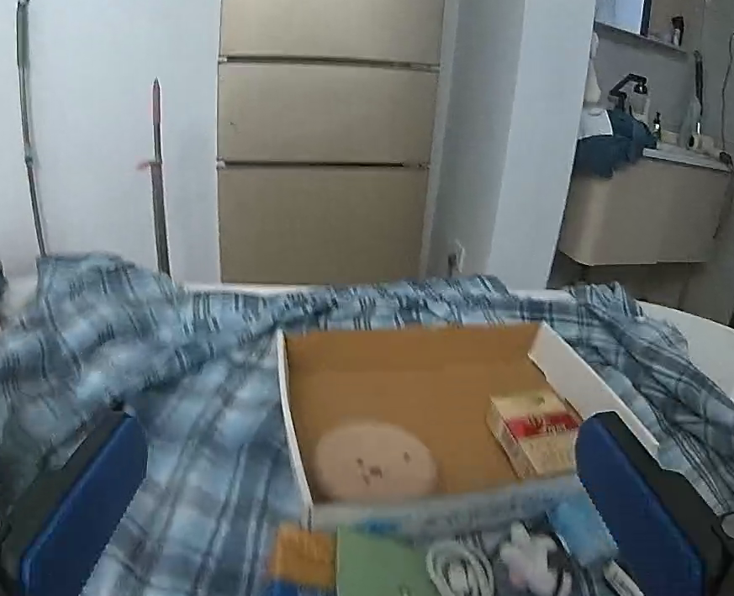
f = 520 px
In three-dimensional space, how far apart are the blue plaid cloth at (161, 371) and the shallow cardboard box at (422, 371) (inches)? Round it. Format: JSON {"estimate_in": 9}
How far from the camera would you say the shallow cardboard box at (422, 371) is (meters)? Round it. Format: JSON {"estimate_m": 0.44}
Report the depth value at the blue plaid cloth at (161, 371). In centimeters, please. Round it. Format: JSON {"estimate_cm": 38}
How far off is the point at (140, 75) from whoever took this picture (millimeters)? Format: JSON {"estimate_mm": 1419}
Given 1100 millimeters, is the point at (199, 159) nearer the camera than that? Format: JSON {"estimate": false}
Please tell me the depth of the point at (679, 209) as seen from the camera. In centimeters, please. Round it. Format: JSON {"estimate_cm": 158}
